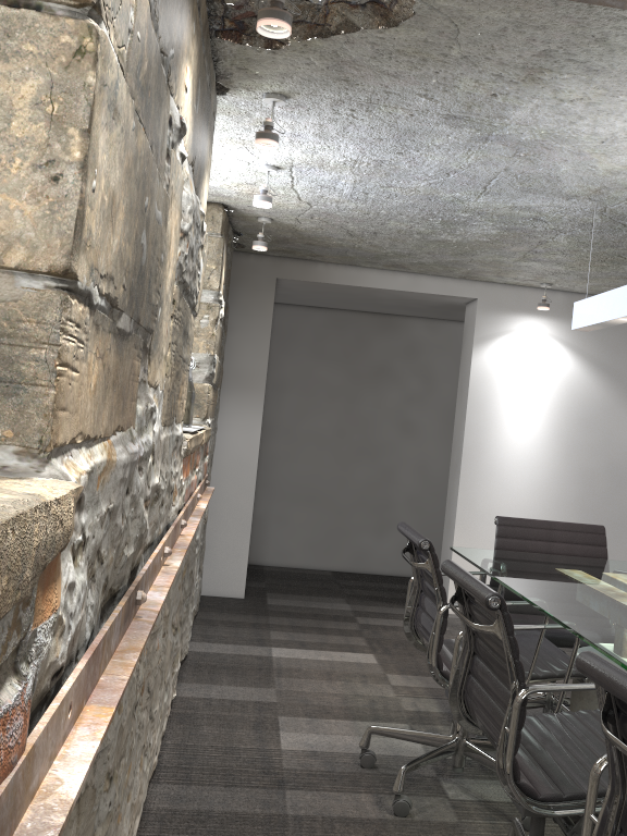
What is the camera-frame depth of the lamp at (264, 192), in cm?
385.3
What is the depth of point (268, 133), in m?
2.950
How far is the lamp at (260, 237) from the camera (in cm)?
488.7
